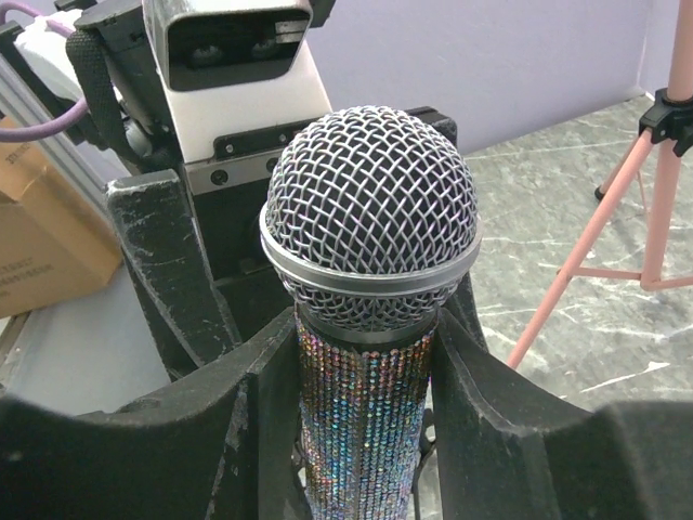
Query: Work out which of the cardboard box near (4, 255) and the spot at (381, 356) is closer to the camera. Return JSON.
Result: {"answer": "spot at (381, 356)"}
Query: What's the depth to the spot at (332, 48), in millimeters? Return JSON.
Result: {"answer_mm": 754}
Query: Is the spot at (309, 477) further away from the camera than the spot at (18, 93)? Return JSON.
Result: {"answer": false}
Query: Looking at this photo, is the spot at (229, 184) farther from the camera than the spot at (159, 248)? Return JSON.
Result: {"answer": true}
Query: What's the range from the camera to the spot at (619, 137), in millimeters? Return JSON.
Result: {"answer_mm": 759}
